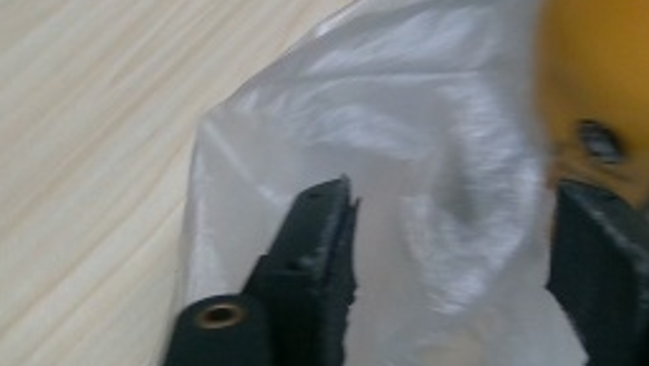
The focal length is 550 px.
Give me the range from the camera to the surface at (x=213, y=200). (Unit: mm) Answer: 232
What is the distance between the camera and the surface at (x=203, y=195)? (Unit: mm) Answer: 234
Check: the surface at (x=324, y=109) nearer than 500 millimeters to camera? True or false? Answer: true
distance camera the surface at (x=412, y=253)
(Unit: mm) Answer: 211
